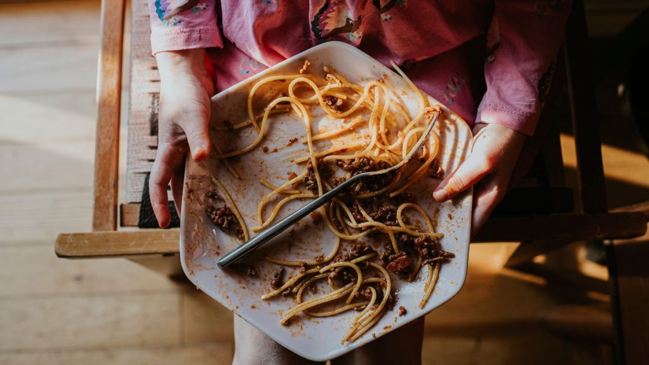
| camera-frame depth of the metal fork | 53 centimeters |
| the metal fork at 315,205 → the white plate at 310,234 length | 3 centimeters |
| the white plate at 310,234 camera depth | 55 centimeters |
